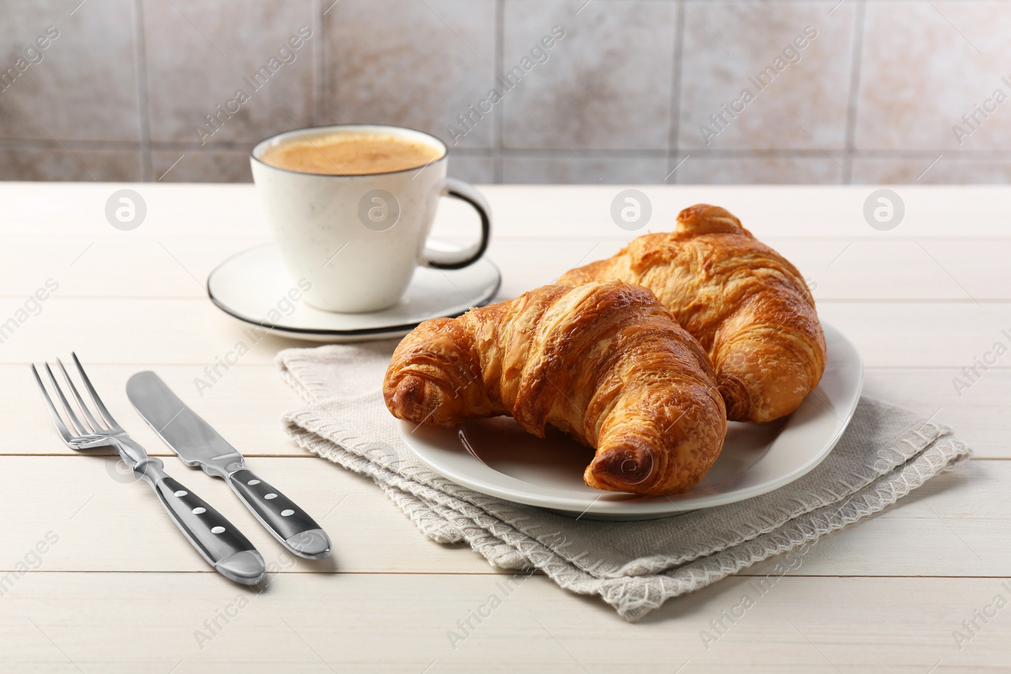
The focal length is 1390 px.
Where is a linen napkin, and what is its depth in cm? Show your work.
Pixel: (611, 547)
Endpoints: (292, 436), (960, 461)
Size in the image = √((960 − 292)² + (461 − 436)²) = 668 px
Real size ≈ 28.0 cm
Depth = focal length × real size / size in the image = 1390 × 28.0 / 668 = 58.3 cm
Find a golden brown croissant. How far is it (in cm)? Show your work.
Pixel: (574, 381)
Endpoints: (402, 342), (723, 414)
Size in the image = √((723 − 402)² + (414 − 342)²) = 329 px
Real size ≈ 14.2 cm
Depth = focal length × real size / size in the image = 1390 × 14.2 / 329 = 60.0 cm
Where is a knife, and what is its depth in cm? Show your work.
Pixel: (223, 464)
Endpoints: (131, 379), (325, 557)
Size in the image = √((325 − 131)² + (557 − 379)²) = 263 px
Real size ≈ 11.7 cm
Depth = focal length × real size / size in the image = 1390 × 11.7 / 263 = 61.8 cm
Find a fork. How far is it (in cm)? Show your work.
Pixel: (153, 472)
Endpoints: (31, 365), (262, 579)
Size in the image = √((262 − 31)² + (579 − 365)²) = 315 px
Real size ≈ 12.8 cm
Depth = focal length × real size / size in the image = 1390 × 12.8 / 315 = 56.5 cm
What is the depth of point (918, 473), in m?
0.61
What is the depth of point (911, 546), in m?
0.56
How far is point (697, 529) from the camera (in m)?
0.57
